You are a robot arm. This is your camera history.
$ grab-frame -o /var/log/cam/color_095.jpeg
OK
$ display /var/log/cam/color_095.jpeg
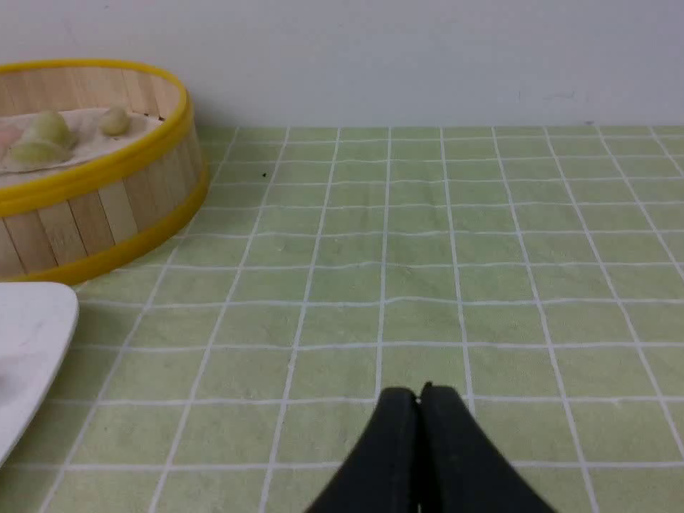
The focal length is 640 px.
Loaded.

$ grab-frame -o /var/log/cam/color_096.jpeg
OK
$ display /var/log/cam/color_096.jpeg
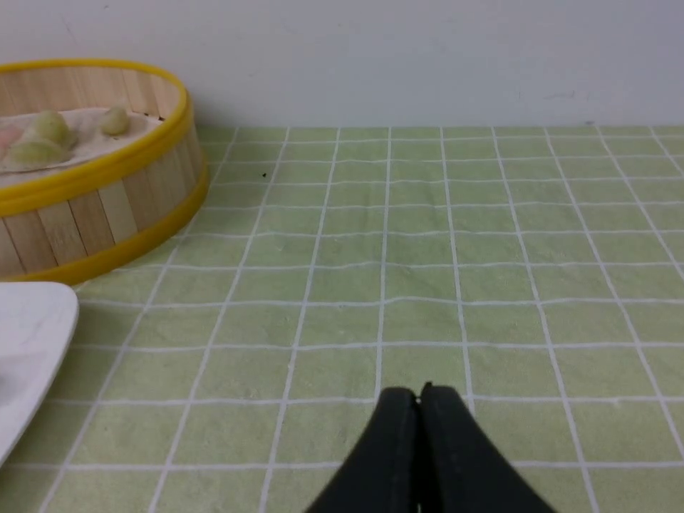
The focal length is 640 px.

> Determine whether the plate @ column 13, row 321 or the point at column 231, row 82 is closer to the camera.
The plate @ column 13, row 321
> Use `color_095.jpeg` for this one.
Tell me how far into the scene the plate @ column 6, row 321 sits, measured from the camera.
38.0 cm
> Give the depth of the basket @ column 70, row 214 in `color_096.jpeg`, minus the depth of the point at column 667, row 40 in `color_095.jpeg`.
-12.7 cm
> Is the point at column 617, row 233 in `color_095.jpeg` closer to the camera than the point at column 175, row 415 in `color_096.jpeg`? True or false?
False
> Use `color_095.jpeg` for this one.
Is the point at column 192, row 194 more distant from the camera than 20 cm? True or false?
True
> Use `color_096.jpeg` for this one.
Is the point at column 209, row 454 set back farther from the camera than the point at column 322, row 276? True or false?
False
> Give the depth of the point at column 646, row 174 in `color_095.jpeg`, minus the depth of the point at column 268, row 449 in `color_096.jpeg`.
19.5 cm
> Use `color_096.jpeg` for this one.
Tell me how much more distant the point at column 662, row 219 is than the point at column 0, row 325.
6.4 cm
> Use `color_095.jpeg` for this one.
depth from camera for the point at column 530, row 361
33.5 cm
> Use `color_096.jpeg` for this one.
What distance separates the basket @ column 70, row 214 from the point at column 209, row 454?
18.7 cm
